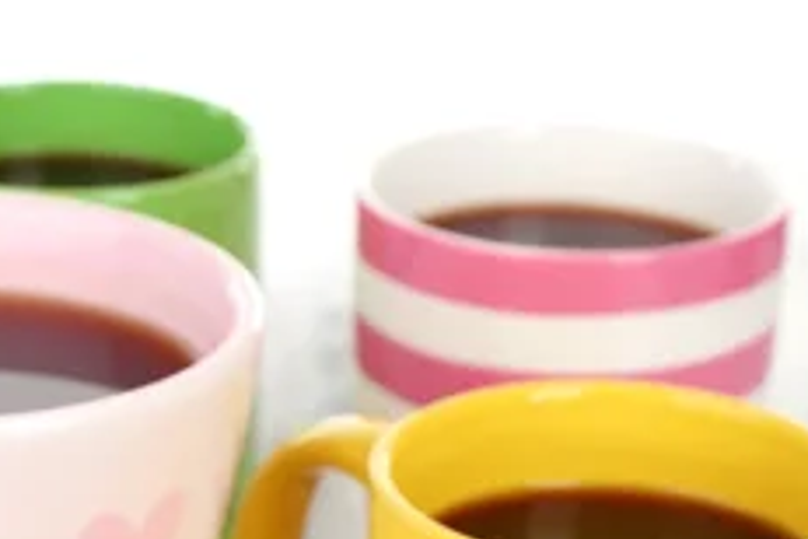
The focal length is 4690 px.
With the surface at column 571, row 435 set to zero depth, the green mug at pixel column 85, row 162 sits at 15.9 cm.
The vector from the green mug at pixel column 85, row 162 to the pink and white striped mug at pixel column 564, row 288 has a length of 14.3 cm.
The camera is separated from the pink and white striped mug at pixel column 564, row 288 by 85.5 cm.
